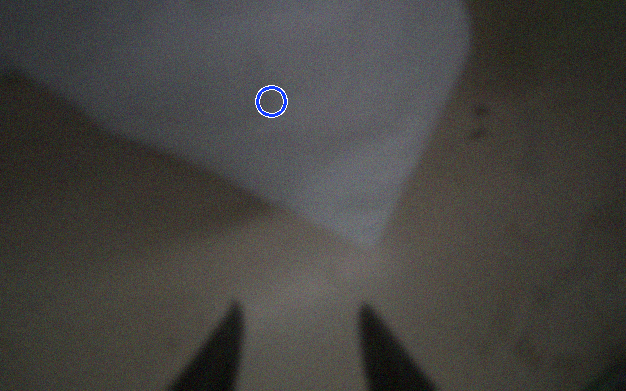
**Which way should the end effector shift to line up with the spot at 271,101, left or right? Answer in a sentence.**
Relative to my fingers, the spot at 271,101 is on my left.

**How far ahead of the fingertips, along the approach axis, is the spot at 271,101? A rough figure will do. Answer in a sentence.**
The axial distance from the jaws to the spot at 271,101 is 10 centimetres.

